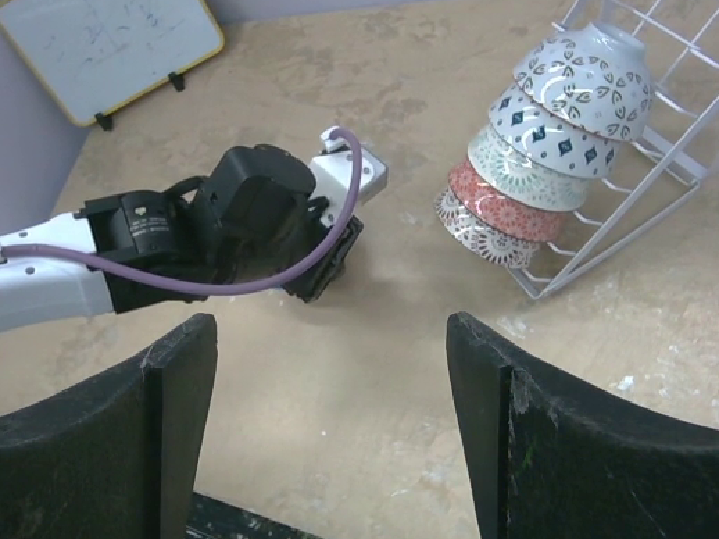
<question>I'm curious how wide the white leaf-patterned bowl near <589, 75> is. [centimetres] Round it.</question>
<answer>9 centimetres</answer>
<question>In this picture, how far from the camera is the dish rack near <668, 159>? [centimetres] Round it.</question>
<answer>43 centimetres</answer>
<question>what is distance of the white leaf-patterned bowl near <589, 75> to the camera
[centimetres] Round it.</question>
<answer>39 centimetres</answer>
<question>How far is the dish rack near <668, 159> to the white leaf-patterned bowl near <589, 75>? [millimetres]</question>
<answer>105 millimetres</answer>
